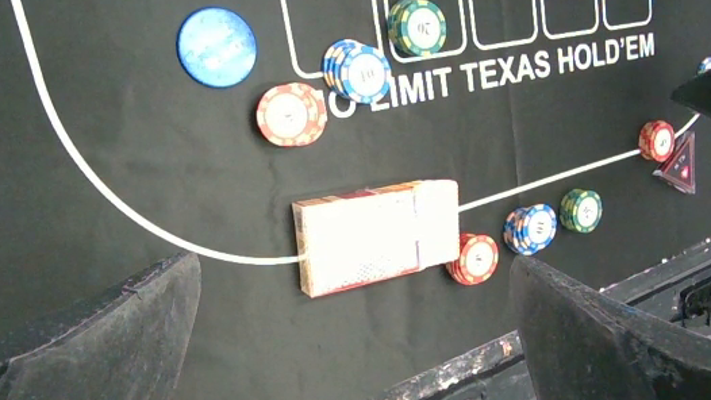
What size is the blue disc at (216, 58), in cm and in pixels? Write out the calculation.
Actual size: about 4.8 cm
Endpoints: (216, 8), (216, 87)
Apparent size = 87 - 8 = 79 px
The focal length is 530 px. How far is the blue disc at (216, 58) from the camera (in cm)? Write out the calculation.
Depth = focal length * actual size / apparent size = 530 * 4.8 / 79 = 32.2 cm
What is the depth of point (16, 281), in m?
0.301
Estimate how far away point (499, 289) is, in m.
0.479
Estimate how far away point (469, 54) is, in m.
0.428
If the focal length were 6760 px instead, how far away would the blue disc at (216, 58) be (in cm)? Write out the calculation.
Depth = focal length * actual size / apparent size = 6760 * 4.8 / 79 = 410.7 cm
